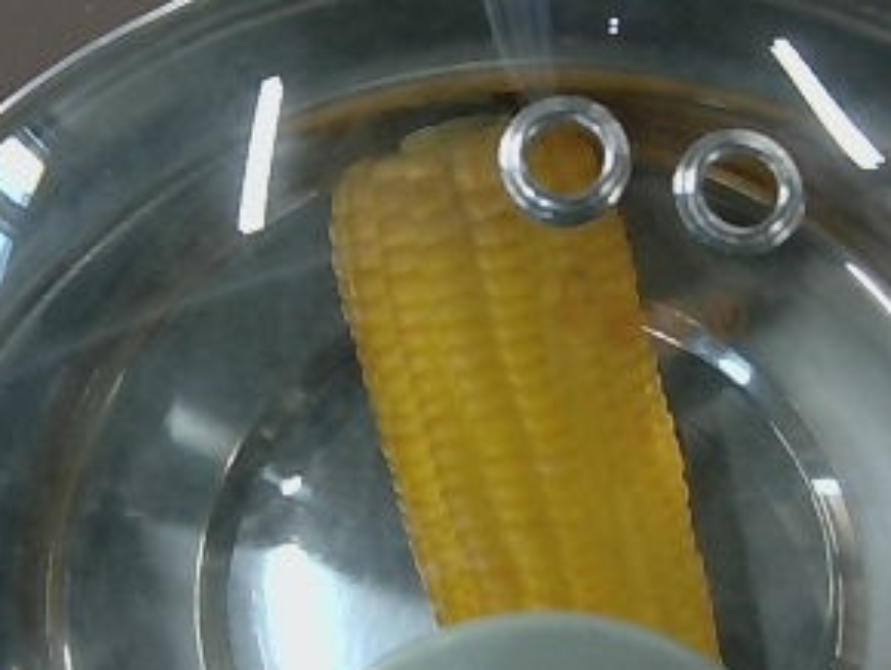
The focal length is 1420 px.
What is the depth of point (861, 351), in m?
0.249
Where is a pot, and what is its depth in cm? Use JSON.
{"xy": [10, 394], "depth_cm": 22.1}
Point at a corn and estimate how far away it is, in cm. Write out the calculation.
Location: (508, 364)
Opposite edges: (383, 439), (655, 371)
Apparent size = √((655 − 383)² + (439 − 371)²) = 280 px
Real size ≈ 4.8 cm
Depth = focal length × real size ÷ apparent size = 1420 × 4.8 ÷ 280 = 24.3 cm
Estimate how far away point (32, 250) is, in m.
0.206
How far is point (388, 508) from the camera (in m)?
0.288
